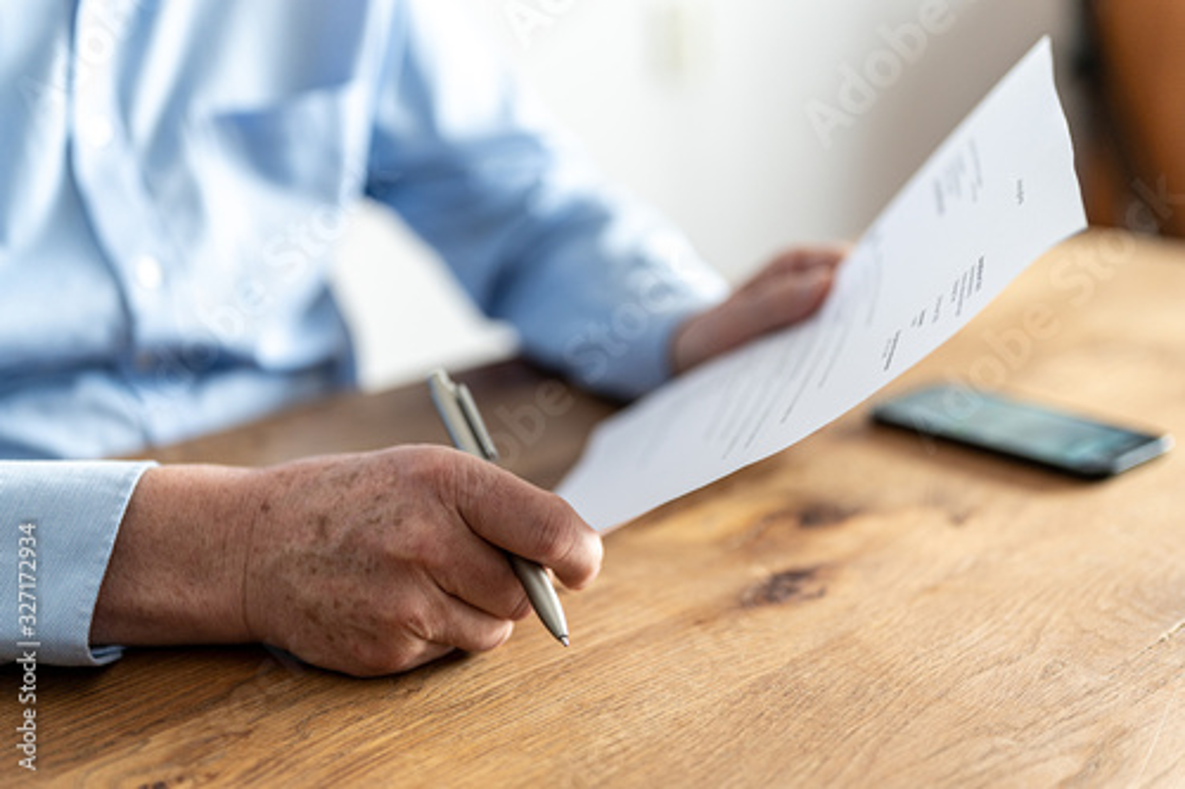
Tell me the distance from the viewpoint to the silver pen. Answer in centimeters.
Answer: 79 centimeters
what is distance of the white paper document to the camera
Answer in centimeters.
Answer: 82 centimeters
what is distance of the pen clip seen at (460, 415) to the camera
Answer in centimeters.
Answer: 80 centimeters
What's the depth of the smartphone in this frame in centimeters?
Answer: 90 centimeters
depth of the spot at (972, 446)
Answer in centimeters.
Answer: 89 centimeters
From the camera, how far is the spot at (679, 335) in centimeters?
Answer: 101 centimeters
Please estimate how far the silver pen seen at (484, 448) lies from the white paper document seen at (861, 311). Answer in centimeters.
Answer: 18 centimeters
